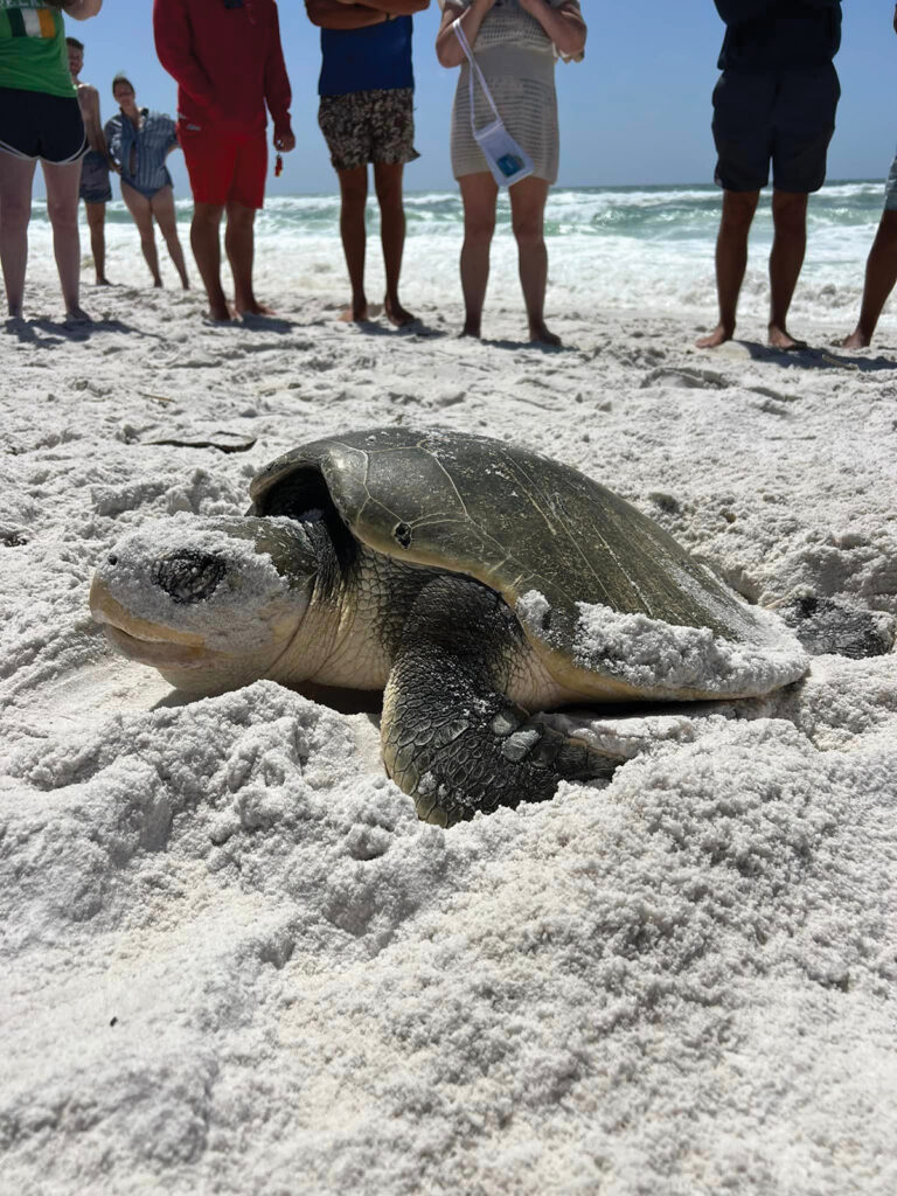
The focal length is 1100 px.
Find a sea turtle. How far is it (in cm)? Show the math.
Position in the image: (440, 604)
Edge pixels: (101, 565), (804, 656)
Size in the image = sqrt((804 - 101)^2 + (656 - 565)^2) = 709 px
Actual size ≈ 68.0 cm
Depth = focal length * actual size / size in the image = 1100 * 68.0 / 709 = 105.5 cm
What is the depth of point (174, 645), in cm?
105.6
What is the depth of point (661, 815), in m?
0.820
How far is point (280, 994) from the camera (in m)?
0.734
